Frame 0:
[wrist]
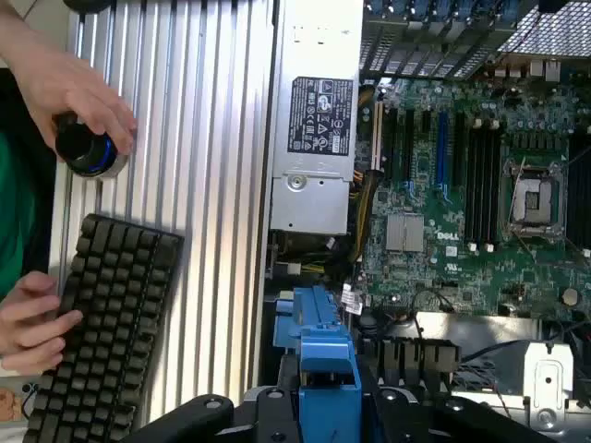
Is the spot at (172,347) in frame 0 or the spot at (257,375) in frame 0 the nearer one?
spot at (257,375) in frame 0
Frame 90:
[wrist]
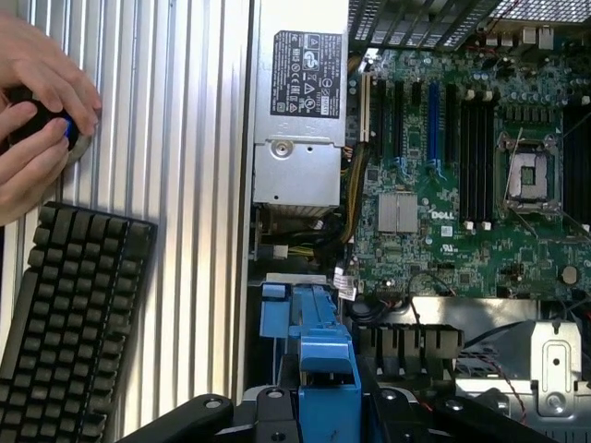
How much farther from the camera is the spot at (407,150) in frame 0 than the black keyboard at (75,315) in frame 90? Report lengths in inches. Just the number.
2.5
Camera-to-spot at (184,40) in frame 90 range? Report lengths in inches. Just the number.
17.2
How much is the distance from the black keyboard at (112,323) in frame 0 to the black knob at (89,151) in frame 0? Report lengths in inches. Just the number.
8.0
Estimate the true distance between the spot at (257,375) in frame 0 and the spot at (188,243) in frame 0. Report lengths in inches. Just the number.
9.2
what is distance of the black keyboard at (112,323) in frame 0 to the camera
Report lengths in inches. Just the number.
16.7
